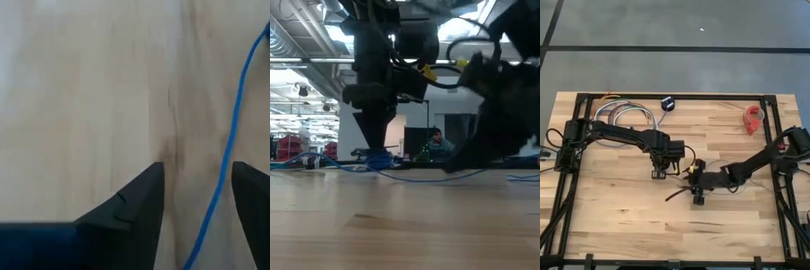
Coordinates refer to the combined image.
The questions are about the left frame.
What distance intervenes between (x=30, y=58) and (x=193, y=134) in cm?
13.1

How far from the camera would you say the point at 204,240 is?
4.20 inches

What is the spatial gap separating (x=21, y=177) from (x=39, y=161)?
0.01 meters

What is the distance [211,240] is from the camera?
10.6 cm

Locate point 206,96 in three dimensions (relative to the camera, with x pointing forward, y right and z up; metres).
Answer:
(0.148, 0.046, 0.025)

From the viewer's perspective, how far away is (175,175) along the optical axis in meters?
0.12

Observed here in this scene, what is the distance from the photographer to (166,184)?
0.12 metres

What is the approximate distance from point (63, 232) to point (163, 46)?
0.17m

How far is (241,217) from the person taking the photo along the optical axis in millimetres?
88

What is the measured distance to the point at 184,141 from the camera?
0.13 meters

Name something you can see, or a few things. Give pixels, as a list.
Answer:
- thin blue cable (236, 112)

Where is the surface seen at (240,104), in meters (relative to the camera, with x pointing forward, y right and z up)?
(0.141, 0.066, 0.019)

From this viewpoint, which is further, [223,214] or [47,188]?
[47,188]

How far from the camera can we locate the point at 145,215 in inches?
2.72

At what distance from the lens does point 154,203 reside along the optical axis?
81mm

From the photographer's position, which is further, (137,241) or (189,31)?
(189,31)

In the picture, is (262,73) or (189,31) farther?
(189,31)

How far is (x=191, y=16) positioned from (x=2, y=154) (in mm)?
168
